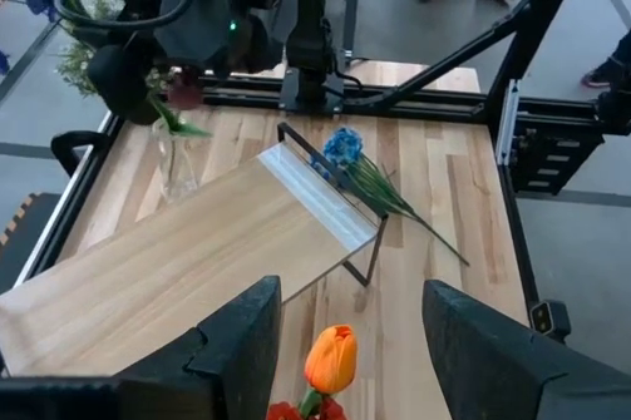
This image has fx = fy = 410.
### gripper aperture needed for the orange bloom (mm)?
The width across the orange bloom works out to 35 millimeters.

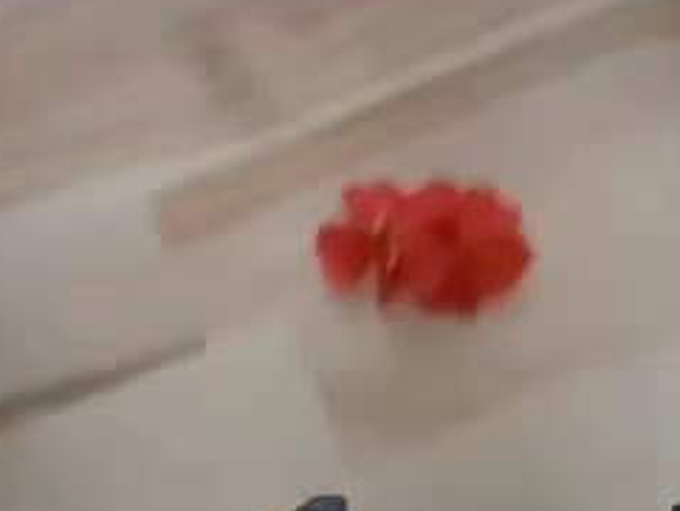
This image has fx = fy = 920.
### gripper aperture needed for the red bloom (mm)?
The width across the red bloom works out to 34 millimeters.

